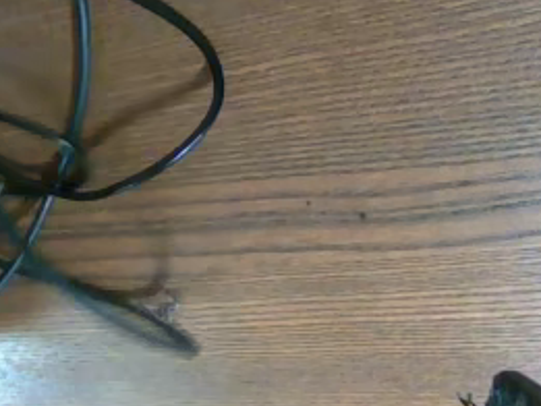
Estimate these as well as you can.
Tell me the distance from the viewpoint to pixel (442, 367). (Unit: centimeters) Answer: 24.3 centimetres.
In the actual world, pixel (533, 197) is how far from pixel (32, 123) (centimeters)? Answer: 17.3 centimetres.
distance camera pixel (32, 123)
(Unit: centimeters) Answer: 24.2 centimetres.
